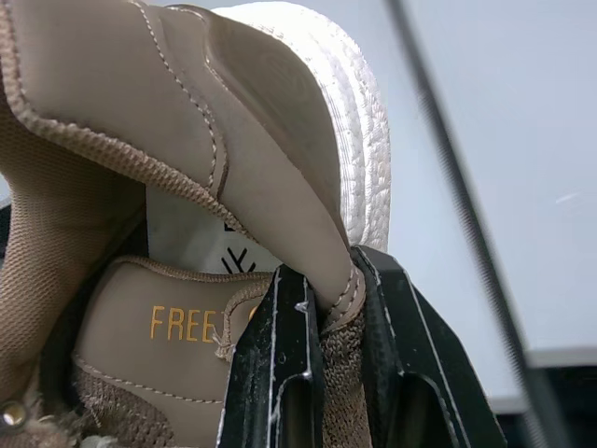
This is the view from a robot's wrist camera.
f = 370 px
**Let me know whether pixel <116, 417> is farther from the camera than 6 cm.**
yes

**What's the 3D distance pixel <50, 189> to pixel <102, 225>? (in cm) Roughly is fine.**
2 cm

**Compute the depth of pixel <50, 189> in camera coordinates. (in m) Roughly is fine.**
0.09 m

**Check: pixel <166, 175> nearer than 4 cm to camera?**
no

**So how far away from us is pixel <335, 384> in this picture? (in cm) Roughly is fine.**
8 cm

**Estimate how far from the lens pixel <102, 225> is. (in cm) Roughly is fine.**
10 cm

